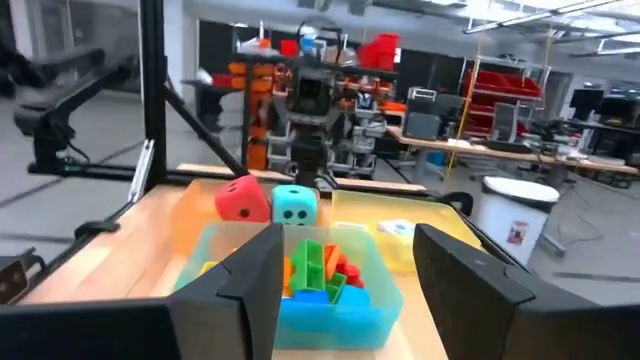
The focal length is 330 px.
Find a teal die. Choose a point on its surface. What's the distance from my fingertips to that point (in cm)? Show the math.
Where the fingertips would meet: at (353, 239), depth ≈ 10.9 cm
Teal die: at (294, 200), depth ≈ 57.1 cm
Ahead = object depth - fingertip depth = 57.1 - 10.9 = 46.2 cm
Right of the fingertips ≈ -5.9 cm
Down from the fingertips ≈ 1.1 cm
Distance = sqrt(ahead^2 + right^2 + down^2) = sqrt(46.2^2 + (-5.9)^2 + 1.1^2) = 46.6 cm
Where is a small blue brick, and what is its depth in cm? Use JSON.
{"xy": [354, 296], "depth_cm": 40.9}
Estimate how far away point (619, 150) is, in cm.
418.1
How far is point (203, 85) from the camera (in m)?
4.122
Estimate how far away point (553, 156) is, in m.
2.380
